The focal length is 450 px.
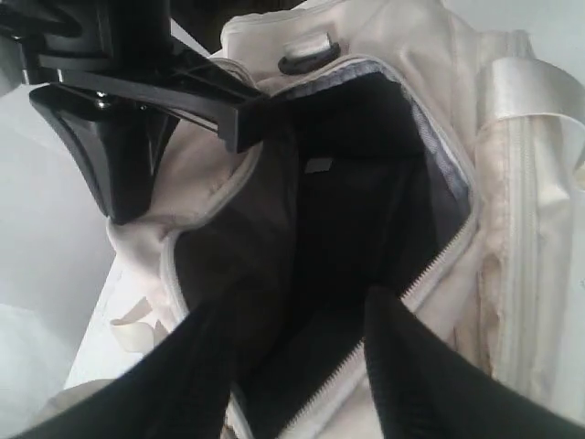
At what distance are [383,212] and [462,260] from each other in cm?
22.7

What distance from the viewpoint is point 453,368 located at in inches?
3.09

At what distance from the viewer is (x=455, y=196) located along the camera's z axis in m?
0.230

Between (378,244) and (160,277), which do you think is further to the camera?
(378,244)

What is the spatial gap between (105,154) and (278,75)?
0.212 m

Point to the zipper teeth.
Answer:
[438, 264]

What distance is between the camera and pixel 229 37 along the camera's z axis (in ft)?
1.346

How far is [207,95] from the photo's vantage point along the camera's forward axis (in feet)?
0.574

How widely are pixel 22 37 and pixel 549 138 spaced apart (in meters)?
0.246

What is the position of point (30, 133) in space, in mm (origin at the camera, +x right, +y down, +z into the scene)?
(-415, -106, 726)

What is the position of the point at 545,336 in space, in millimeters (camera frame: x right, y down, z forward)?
(113, 61, 203)

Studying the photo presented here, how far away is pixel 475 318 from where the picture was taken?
208mm

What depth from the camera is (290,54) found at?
0.390m

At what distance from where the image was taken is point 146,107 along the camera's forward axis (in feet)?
0.701

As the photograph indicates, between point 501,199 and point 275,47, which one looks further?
point 275,47

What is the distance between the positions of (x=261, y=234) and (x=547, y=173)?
0.182 meters

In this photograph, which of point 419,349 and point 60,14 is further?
point 60,14

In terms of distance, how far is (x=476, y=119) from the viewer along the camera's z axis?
25.1 cm
